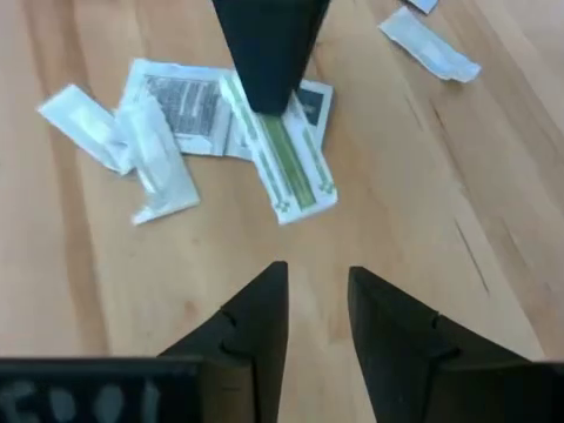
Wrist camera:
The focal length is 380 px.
Tell me the along-axis distance from the gripper's tips to the small thin white packet at pixel column 173, row 195. (Unit: mm) -> The small thin white packet at pixel column 173, row 195: 73 mm.
Operator question: is the small thin white packet at pixel column 173, row 195 to the gripper's left in this view? Answer yes or no. -> yes
The small thin white packet at pixel column 173, row 195 relative to the end effector axis, up/down, as seen from the wrist camera? (Unit: mm) -> Moving 3 mm up aligns it.
